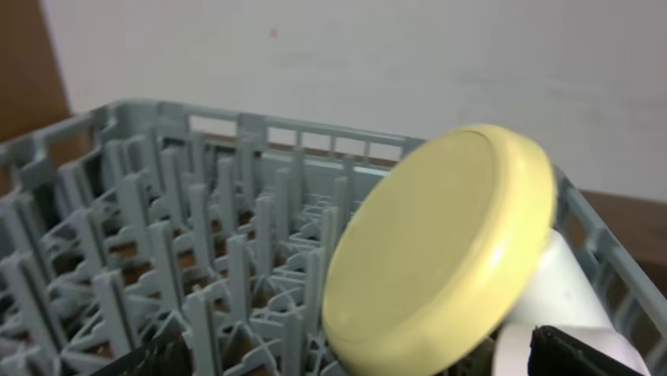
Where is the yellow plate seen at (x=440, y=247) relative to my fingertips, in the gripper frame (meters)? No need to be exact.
right: 0.04; down: 0.03; forward: 0.10

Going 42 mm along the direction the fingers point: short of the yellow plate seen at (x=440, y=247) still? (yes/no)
Yes

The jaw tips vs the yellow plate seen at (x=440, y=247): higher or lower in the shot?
Lower

